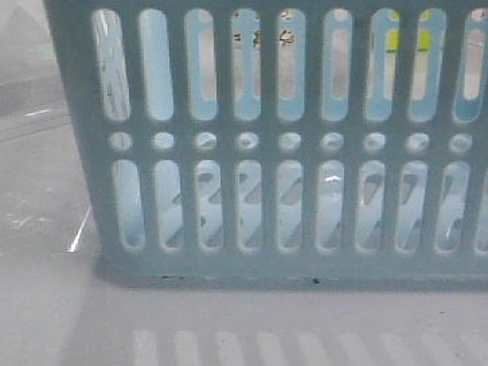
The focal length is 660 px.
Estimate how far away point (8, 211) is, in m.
0.406
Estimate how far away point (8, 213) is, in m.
0.404
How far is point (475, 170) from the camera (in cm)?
30.2
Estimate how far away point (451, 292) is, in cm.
33.8
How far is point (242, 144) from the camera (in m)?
0.299
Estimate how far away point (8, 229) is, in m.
0.389
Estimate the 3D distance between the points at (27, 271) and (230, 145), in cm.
14.6
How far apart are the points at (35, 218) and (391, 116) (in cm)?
23.4
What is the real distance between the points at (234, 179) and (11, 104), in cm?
30.5
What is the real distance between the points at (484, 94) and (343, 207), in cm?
8.4
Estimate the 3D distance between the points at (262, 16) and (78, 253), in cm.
18.8
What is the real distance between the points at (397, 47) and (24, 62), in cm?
45.5
